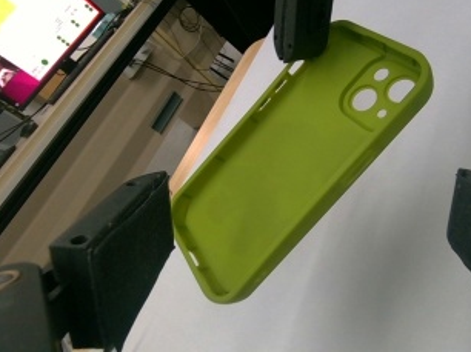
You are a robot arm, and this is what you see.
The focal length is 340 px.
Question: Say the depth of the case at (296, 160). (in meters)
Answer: 0.179

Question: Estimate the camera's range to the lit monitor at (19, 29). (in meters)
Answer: 1.467

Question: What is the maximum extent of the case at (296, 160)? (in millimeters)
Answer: 157

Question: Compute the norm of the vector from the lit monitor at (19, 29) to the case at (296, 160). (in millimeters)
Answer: 1829

